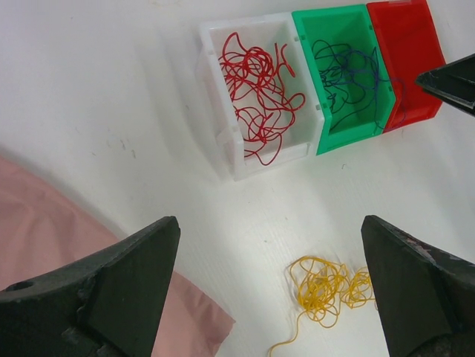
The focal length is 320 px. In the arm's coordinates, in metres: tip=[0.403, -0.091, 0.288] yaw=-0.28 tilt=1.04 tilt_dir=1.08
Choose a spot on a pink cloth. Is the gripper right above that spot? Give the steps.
Pink cloth: pixel (24, 232)
Spot straight below the gripper: (198, 220)
Gap right in the picture ≈ -0.178 m
Gap up in the picture ≈ -0.012 m
Picture right, in the arm's axes = (cos(yaw), sin(yaw)) = (cos(-0.28), sin(-0.28)) = (0.961, -0.276)
Picture up, in the arm's axes = (-sin(yaw), cos(yaw)) = (0.276, 0.961)
Move = gap right × picture right + gap up × picture up = -0.178 × (0.961, -0.276) + (-0.012) × (0.276, 0.961) = (-0.174, 0.038) m
Goal = tip + move = (0.403, -0.091) + (-0.174, 0.038) = (0.229, -0.053) m
Distance to move = √((-0.174)² + 0.038²) = 0.178 m
Lined up (within 0.02 m)? 0.178 ≥ 0.02, so no
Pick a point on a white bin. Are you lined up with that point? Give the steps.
White bin: pixel (267, 30)
Spot straight below the gripper: (198, 220)
Gap right in the picture ≈ 0.067 m
Gap up in the picture ≈ 0.227 m
Picture right, in the arm's axes = (cos(yaw), sin(yaw)) = (cos(-0.28), sin(-0.28)) = (0.961, -0.276)
Picture up, in the arm's axes = (-sin(yaw), cos(yaw)) = (0.276, 0.961)
Move = gap right × picture right + gap up × picture up = 0.067 × (0.961, -0.276) + 0.227 × (0.276, 0.961) = (0.127, 0.200) m
Goal = tip + move = (0.403, -0.091) + (0.127, 0.200) = (0.530, 0.109) m
Distance to move = √(0.127² + 0.200²) = 0.237 m
Lined up (within 0.02 m)? 0.237 ≥ 0.02, so no
